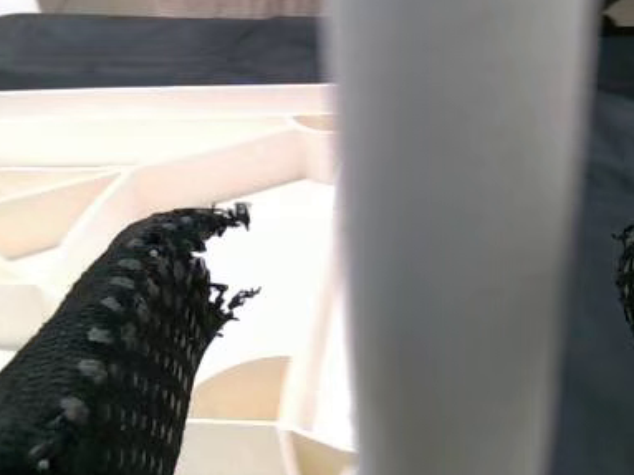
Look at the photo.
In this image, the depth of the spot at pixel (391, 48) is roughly 7 cm.
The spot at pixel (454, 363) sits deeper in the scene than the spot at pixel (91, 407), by 2 cm.
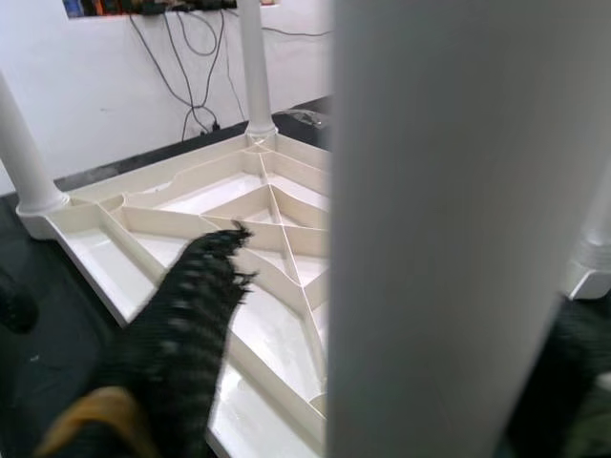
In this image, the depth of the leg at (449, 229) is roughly 5 cm.
